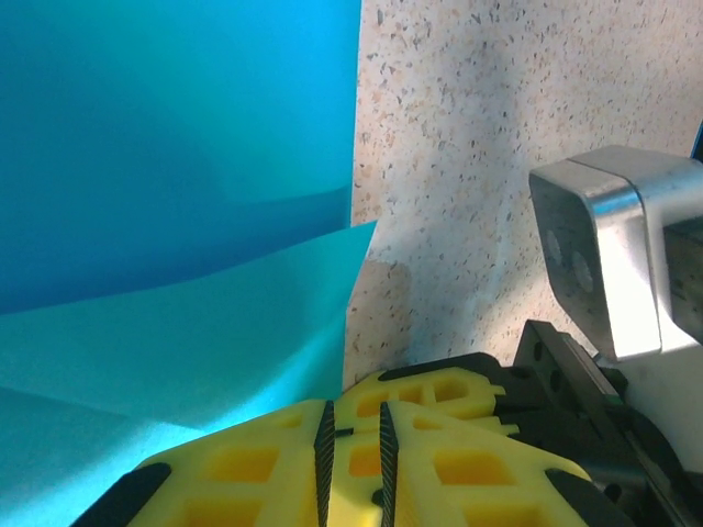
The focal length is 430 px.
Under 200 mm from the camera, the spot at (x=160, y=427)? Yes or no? Yes
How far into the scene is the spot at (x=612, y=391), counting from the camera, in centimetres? ~11.8 cm
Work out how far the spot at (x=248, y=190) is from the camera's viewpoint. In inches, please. ~3.6 in
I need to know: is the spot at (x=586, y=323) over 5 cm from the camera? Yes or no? Yes
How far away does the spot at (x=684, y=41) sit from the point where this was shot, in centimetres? ~28.0 cm
